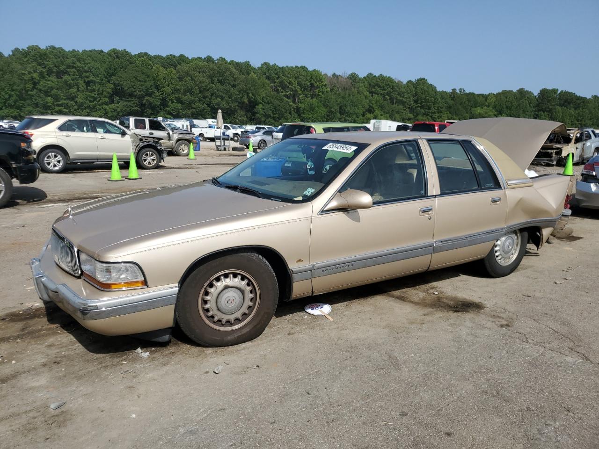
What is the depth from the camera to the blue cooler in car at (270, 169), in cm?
473.4
